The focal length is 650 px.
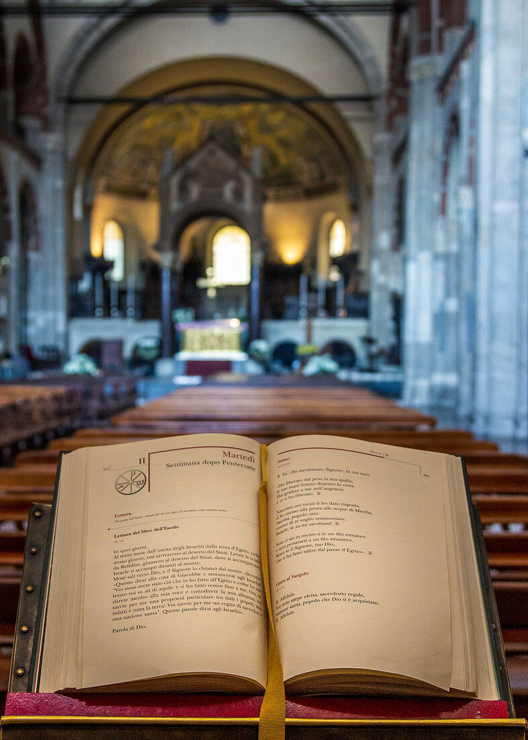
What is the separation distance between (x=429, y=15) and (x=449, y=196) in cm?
412

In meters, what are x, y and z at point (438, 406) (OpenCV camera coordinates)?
(3.35, 0.70, 12.58)

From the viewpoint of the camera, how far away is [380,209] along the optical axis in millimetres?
19172

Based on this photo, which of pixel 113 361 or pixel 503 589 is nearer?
pixel 503 589

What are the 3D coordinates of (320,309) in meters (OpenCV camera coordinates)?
(1.93, -2.05, 22.27)

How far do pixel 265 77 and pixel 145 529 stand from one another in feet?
77.6

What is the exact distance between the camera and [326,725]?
1.04m

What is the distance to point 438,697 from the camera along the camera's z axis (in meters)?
1.09

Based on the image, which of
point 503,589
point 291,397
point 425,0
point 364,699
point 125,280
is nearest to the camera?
point 364,699

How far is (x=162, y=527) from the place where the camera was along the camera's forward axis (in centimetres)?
119

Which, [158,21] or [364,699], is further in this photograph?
[158,21]

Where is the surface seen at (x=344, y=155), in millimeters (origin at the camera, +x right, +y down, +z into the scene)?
(2822, -7482, 22812)

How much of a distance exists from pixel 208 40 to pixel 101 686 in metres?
23.2

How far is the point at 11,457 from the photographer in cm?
616

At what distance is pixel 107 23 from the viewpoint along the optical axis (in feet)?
64.5

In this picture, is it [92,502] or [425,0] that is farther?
[425,0]

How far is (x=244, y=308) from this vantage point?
2881cm

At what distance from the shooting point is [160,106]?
23750 mm

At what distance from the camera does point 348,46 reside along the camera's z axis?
19.5 m

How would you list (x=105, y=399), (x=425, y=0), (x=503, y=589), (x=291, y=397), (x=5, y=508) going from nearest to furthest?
(x=503, y=589) → (x=5, y=508) → (x=291, y=397) → (x=105, y=399) → (x=425, y=0)

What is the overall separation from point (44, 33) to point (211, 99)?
5220 millimetres

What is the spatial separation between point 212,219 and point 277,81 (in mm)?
8881

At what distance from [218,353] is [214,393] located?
39.8 feet
